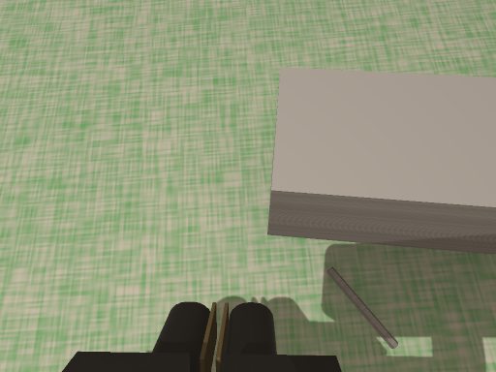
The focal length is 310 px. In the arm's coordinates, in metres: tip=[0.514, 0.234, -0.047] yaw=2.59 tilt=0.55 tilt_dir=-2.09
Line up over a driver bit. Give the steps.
Driver bit: pixel (362, 308)
Spot straight below the gripper: (229, 315)
Error right in the picture ≈ 0.050 m
Error up in the picture ≈ 0.003 m
Picture right, in the arm's axes = (cos(yaw), sin(yaw)) = (cos(2.59), sin(2.59)) = (-0.852, 0.524)
Picture up, in the arm's axes = (-sin(yaw), cos(yaw)) = (-0.524, -0.852)
Move = error right × picture right + error up × picture up = 0.050 × (-0.852, 0.524) + 0.003 × (-0.524, -0.852) = (-0.044, 0.024) m
New position = tip + move = (0.514, 0.234) + (-0.044, 0.024) = (0.470, 0.258) m
Distance to move = √((-0.044)² + 0.024²) = 0.050 m
Lined up already (within 0.02 m)? 0.050 ≥ 0.02, so no
